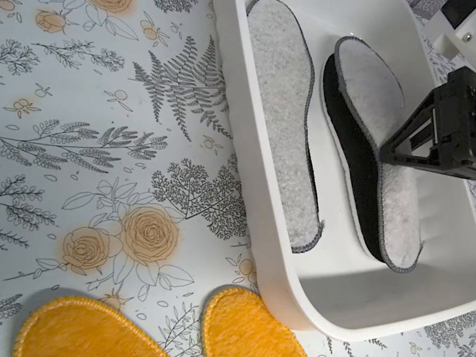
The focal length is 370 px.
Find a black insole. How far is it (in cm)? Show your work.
Position in the image: (359, 154)
Opposite edges: (329, 58), (379, 232)
Size in the image = √((379 - 329)² + (232 - 58)²) = 181 px
Real size ≈ 18.8 cm
Depth = focal length · real size / size in the image = 370 · 18.8 / 181 = 38.4 cm
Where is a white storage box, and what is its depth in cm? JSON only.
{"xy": [329, 291], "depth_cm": 33.3}
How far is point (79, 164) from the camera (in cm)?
25.0
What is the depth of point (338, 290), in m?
0.338
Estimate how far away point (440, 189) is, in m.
0.398
